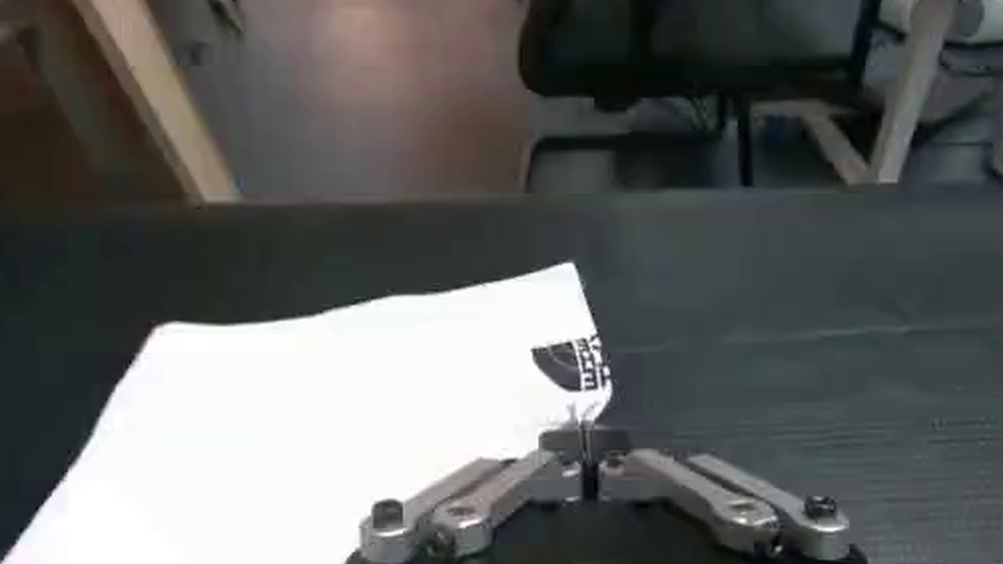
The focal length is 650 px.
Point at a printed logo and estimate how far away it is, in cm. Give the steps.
Pixel: (571, 363)
Edge pixels: (544, 373), (605, 361)
Span in the image = √((605 − 544)² + (373 − 361)²) = 62 px
Actual span ≈ 2.3 cm
Distance = focal length × actual span ÷ span in the image = 650 × 2.3 ÷ 62 = 24.1 cm
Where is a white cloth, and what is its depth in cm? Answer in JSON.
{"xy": [282, 421], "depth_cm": 23.6}
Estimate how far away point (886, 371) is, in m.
0.232
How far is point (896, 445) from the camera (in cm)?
21.0
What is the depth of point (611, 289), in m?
0.275
